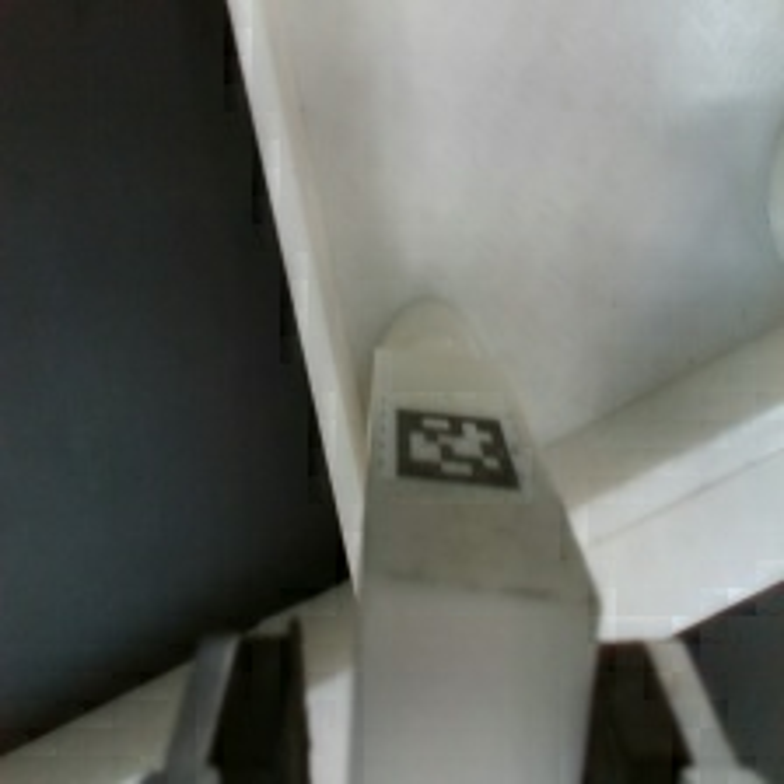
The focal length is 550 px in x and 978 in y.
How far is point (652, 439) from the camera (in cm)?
14.5
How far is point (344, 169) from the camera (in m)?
0.15
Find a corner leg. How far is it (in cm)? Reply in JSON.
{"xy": [456, 526], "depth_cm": 8.0}
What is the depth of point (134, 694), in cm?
17.6
